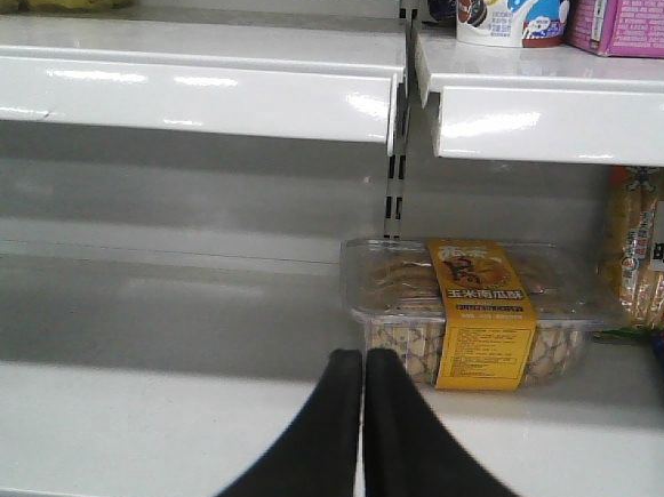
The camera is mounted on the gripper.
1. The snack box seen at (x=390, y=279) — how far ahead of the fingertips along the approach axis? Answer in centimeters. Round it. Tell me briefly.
37 centimeters more.
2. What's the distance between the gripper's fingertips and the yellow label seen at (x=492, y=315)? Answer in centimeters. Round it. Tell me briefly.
It's 35 centimeters.
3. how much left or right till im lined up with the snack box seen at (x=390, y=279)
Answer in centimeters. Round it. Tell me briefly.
Maybe 3 centimeters to the right.
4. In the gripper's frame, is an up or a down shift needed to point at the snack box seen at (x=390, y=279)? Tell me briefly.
The gripper should go down.
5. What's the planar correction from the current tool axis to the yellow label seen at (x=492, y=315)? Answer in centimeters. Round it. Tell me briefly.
Shift 11 centimeters to the right and 14 centimeters down.
